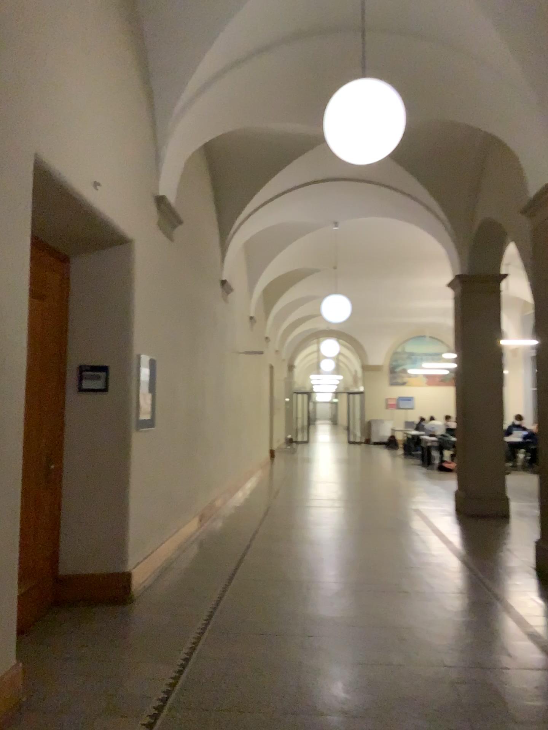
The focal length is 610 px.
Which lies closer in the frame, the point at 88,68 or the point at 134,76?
the point at 88,68

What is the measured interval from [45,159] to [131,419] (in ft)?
6.86

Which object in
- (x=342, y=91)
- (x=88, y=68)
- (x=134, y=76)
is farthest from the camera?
(x=134, y=76)

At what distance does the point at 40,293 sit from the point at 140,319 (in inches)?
34.3

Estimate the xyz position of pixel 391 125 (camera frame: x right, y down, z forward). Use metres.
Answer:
(0.72, -1.41, 3.73)

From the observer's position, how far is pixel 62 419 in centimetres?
451

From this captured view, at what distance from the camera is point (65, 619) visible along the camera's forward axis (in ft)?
13.2

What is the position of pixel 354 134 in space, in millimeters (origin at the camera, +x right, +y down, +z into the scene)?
(483, -1330, 3650)

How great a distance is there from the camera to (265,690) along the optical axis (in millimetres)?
3027

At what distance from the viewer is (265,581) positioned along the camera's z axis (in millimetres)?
4750

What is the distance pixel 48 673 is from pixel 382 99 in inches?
146

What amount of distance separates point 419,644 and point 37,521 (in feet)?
8.36

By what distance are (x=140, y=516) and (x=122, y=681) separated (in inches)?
69.6

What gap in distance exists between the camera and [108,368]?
4598 millimetres

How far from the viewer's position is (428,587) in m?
4.59

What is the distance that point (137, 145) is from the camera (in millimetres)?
4926

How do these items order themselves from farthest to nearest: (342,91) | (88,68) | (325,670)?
(88,68) → (342,91) → (325,670)

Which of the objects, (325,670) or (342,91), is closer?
(325,670)

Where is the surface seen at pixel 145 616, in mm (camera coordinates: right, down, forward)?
(-840, 1710, 4043)

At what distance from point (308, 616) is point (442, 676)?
107cm

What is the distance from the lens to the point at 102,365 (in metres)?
4.59

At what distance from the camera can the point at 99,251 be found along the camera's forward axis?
4.64m
